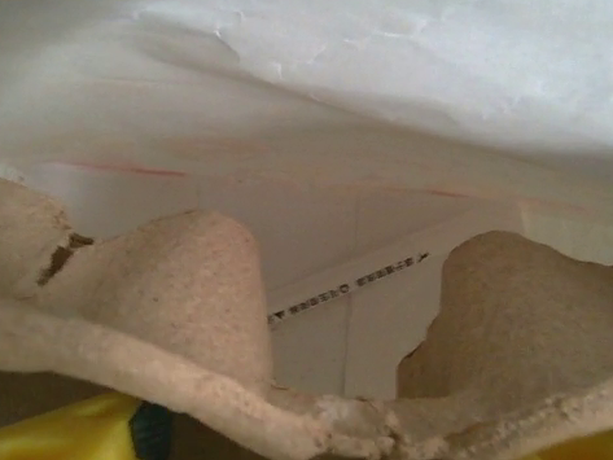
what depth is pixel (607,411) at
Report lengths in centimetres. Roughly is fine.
Its depth is about 6 centimetres.

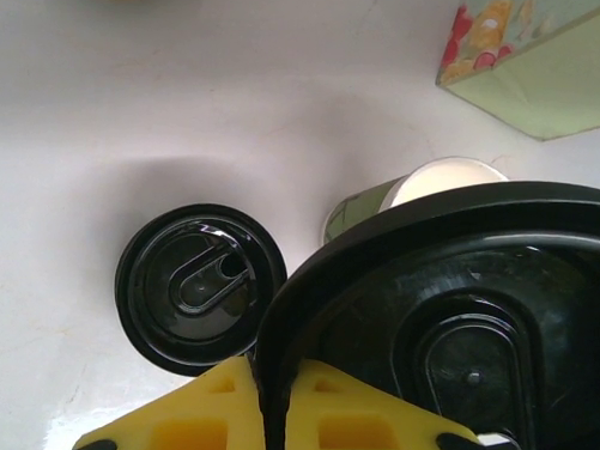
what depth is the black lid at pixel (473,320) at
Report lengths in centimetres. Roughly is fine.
Its depth is about 10 centimetres.

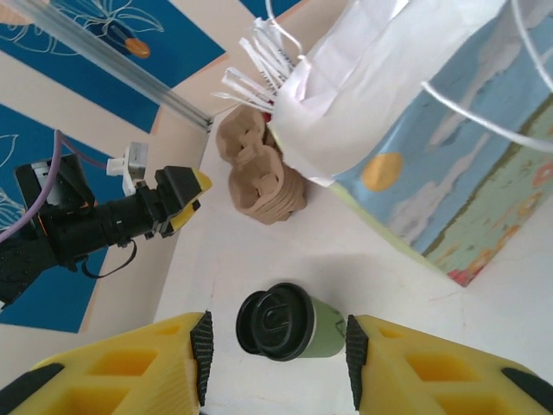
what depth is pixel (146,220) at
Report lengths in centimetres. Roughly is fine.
Its depth is about 45 centimetres.

